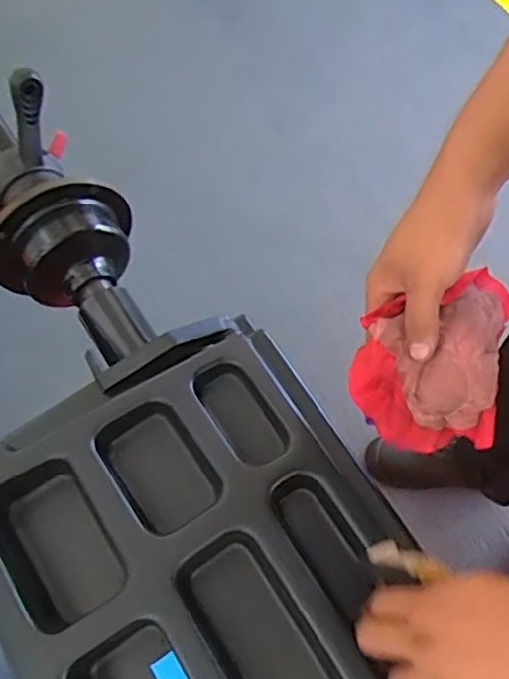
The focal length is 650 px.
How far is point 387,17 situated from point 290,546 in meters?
1.525

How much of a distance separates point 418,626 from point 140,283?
0.728 metres

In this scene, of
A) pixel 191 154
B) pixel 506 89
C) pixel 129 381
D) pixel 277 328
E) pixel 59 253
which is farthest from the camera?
pixel 277 328

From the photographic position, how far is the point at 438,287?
456 mm

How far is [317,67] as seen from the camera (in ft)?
5.145

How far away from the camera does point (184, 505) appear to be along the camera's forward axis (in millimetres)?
548

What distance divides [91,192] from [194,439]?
0.351m

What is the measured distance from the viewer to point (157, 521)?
53.9 centimetres

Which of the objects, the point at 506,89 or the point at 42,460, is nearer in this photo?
the point at 506,89

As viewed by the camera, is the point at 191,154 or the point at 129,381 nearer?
the point at 129,381

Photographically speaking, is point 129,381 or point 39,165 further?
point 39,165

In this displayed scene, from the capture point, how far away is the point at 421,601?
403mm

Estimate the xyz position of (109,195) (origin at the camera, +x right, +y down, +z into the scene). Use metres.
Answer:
(-0.166, -0.164, 0.774)

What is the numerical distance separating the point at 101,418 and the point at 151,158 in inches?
17.94

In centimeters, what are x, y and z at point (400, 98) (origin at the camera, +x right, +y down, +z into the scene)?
(35.6, -58.0, 162.2)

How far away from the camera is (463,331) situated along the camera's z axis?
1.603 feet

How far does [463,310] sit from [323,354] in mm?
779

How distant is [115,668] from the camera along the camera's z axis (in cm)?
46.4

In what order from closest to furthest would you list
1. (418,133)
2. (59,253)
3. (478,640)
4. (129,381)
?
1. (478,640)
2. (129,381)
3. (59,253)
4. (418,133)

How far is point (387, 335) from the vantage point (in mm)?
482

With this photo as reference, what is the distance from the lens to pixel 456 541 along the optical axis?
1205 mm

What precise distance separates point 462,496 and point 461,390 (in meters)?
0.846

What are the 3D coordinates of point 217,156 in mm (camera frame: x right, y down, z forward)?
(-52, -265, 980)
